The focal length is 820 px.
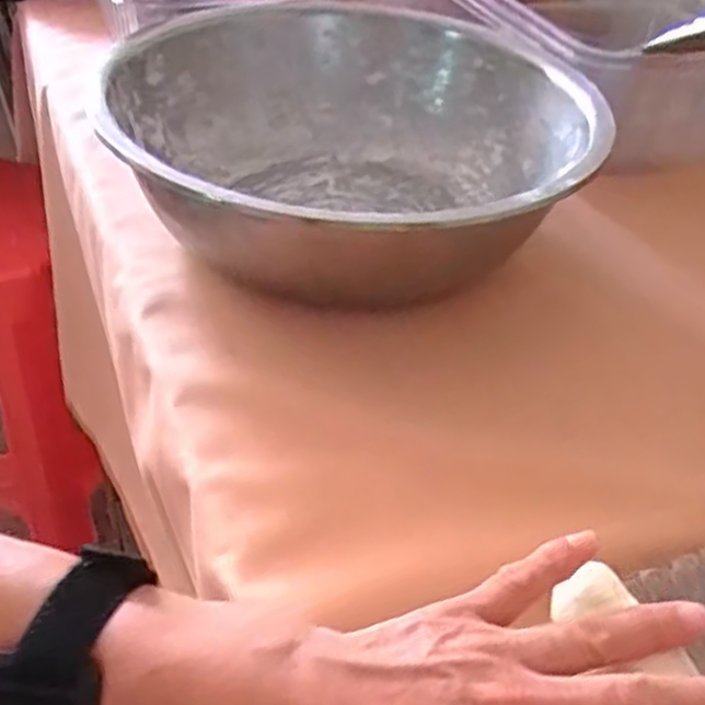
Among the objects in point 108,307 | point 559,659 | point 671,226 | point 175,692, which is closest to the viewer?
point 175,692

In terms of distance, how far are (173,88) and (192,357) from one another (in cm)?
25.4

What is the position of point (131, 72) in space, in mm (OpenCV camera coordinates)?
(-156, -198, 585)

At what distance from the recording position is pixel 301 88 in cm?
70.7

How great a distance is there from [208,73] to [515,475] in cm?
41.5

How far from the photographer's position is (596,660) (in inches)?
10.66

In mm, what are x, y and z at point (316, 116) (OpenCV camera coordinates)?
(-31, -204, 720)

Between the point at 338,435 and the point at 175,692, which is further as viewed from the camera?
the point at 338,435

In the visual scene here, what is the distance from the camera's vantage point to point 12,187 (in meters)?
1.039

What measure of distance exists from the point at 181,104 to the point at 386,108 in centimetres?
17.6

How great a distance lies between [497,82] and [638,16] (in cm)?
29.5

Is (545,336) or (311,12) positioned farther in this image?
(311,12)

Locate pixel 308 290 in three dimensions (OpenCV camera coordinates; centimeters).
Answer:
(-2.9, -4.0, 54.2)

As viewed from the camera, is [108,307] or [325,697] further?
[108,307]

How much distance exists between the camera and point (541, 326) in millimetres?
574

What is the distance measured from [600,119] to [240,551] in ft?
1.172

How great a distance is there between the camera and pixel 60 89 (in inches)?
30.28

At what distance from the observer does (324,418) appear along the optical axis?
0.458 m

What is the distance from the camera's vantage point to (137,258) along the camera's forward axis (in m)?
0.566

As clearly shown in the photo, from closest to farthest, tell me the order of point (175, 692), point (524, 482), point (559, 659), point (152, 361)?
point (175, 692)
point (559, 659)
point (524, 482)
point (152, 361)

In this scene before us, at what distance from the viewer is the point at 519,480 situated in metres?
0.437

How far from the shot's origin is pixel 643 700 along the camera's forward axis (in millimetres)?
256

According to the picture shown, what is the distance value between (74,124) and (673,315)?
0.507 meters
